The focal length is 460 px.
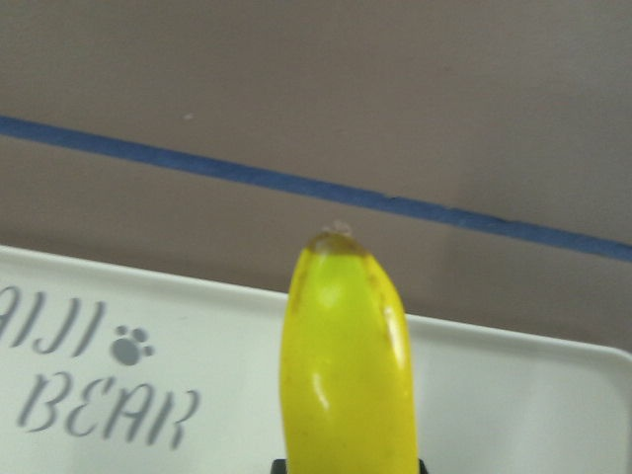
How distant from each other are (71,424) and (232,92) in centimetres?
17.2

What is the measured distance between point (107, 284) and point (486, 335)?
0.583 ft

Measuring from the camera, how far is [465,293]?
21.6 cm

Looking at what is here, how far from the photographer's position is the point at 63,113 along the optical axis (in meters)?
0.22

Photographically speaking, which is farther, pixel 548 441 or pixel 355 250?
pixel 548 441

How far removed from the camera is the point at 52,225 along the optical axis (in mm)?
219

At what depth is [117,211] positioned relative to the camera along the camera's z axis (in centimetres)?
22.0

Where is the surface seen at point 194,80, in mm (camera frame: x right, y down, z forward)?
(-60, -78, 224)

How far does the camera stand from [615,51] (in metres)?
0.22

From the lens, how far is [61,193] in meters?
0.22

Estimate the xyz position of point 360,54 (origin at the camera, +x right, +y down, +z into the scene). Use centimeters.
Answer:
(2.2, -9.0, 22.3)

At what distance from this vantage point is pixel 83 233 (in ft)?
0.72

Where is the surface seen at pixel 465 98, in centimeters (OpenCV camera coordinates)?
(7.2, -6.8, 22.2)

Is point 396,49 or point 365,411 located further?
point 396,49

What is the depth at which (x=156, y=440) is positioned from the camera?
207mm

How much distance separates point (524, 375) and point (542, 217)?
2.94 inches

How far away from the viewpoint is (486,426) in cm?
20.8

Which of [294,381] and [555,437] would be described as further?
[555,437]

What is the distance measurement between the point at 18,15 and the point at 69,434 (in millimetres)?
204

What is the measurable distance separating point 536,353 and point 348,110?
144mm

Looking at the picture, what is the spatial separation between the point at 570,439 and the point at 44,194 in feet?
0.89
